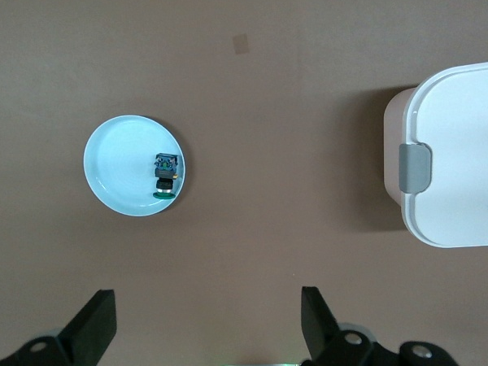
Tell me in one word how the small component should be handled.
Gently
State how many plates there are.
One plate
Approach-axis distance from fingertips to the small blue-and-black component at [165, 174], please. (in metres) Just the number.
0.390
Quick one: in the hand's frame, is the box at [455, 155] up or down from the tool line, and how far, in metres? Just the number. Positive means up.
+0.065
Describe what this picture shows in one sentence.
A light blue plate holding a small dark component sits on a brownish surface, with a white lidded container to the right and two black gripper parts at the bottom.
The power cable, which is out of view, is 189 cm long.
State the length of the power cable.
The power cable is 189 cm long.
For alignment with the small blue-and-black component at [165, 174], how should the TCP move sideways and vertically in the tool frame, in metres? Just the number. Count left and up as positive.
+0.103, +0.028
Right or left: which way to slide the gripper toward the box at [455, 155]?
right
